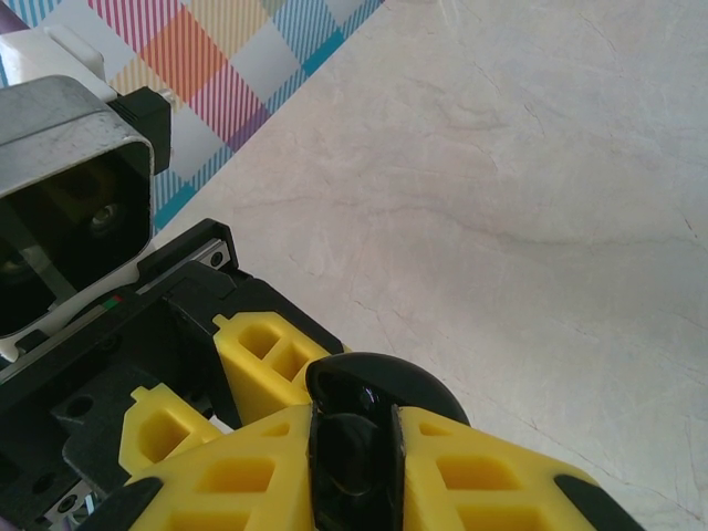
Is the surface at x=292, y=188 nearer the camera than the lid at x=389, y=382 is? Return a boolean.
false
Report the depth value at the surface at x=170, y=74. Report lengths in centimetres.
59.2 centimetres
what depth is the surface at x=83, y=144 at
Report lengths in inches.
3.1 inches
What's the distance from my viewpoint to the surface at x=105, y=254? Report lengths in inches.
4.2 inches
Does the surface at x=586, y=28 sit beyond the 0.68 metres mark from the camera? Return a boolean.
false
